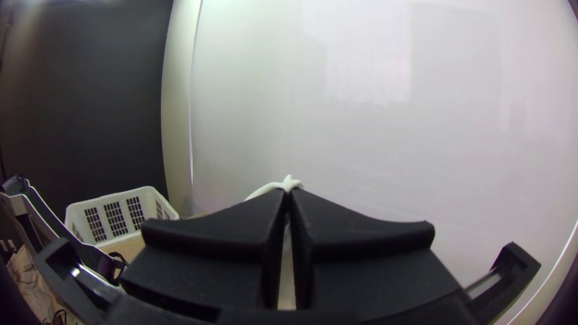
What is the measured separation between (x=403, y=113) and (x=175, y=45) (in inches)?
56.97

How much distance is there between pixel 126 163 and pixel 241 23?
1341 mm

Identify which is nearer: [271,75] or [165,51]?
[271,75]

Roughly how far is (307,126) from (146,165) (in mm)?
1442

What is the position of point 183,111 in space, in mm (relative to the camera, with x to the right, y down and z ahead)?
(-644, -160, 1133)

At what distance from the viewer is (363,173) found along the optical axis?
53.2 centimetres

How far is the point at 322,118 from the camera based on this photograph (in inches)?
23.35

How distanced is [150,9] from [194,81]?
0.937 metres

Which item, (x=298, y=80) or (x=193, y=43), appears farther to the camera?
(x=193, y=43)

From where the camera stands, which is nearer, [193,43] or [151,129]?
[193,43]

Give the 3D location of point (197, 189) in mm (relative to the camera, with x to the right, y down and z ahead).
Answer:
(-538, 301, 1105)

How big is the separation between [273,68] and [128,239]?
82.1 cm

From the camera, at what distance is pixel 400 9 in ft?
1.345

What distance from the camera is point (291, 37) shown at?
2.055 feet

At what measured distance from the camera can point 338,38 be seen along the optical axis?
0.532 metres

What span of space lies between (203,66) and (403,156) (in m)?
0.983

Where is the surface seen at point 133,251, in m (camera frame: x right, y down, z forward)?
(-0.529, 0.388, 0.471)

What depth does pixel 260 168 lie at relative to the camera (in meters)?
0.765

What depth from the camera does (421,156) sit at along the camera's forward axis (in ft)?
1.419

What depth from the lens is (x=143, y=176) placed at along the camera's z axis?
1.355m

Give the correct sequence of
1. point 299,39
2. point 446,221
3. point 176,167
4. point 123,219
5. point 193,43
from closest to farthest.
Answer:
point 446,221 → point 299,39 → point 123,219 → point 193,43 → point 176,167

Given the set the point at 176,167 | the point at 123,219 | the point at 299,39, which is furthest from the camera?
the point at 176,167

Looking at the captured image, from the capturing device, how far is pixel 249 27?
2.429ft
